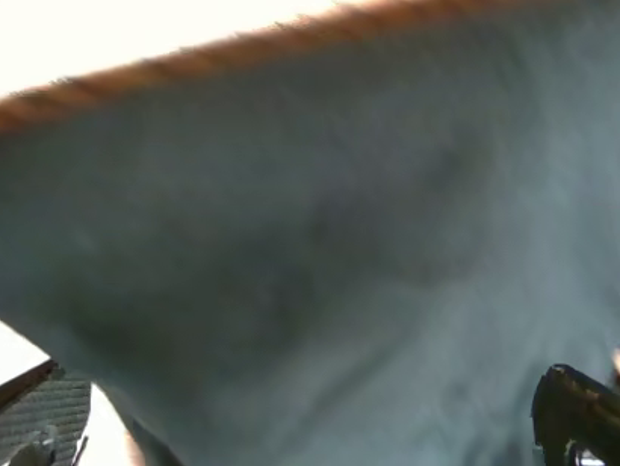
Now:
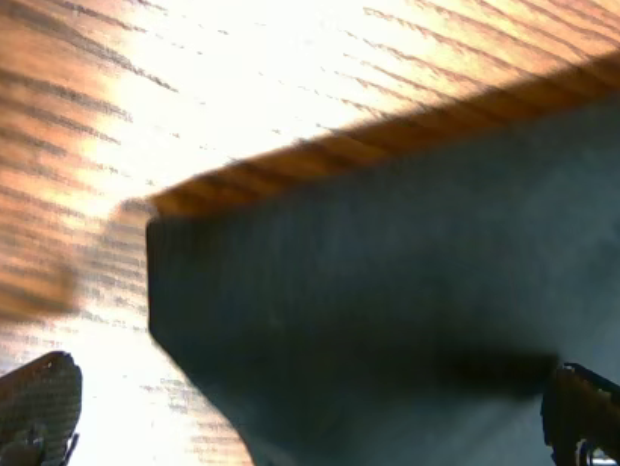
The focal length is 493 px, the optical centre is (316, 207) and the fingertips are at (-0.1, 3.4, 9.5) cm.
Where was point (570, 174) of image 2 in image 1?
[410, 84]
